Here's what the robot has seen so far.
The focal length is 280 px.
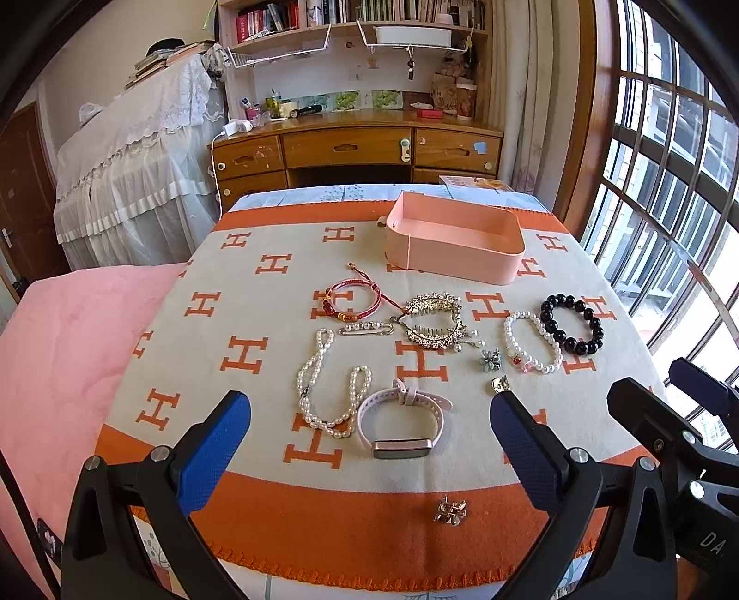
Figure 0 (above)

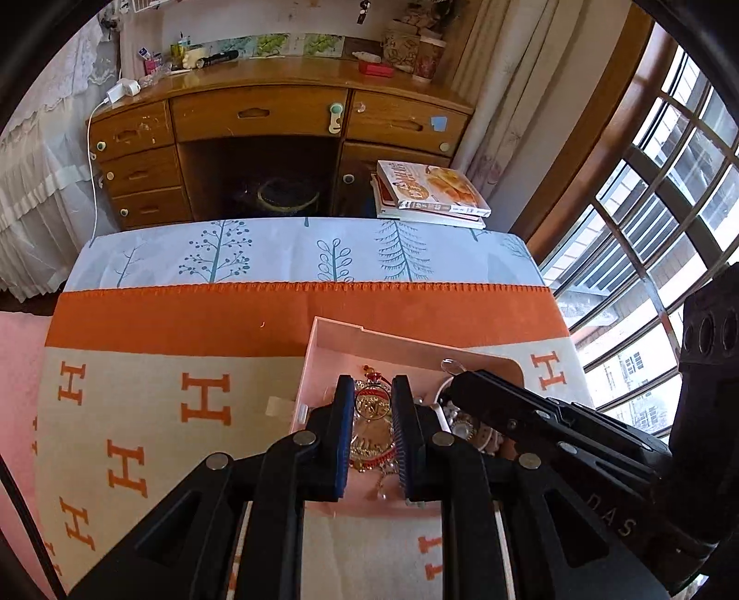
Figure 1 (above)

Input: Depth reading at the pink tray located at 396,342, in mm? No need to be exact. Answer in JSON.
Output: {"answer_mm": 213}
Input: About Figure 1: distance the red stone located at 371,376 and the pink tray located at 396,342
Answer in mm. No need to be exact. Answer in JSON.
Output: {"answer_mm": 42}
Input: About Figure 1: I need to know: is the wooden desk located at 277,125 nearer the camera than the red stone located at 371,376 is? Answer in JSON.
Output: {"answer": false}
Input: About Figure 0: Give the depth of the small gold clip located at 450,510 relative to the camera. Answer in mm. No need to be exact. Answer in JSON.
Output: {"answer_mm": 155}
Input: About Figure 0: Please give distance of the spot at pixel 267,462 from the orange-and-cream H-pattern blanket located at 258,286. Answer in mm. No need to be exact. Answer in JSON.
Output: {"answer_mm": 218}
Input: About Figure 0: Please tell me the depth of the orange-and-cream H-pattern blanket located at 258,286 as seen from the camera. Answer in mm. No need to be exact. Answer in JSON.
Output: {"answer_mm": 339}
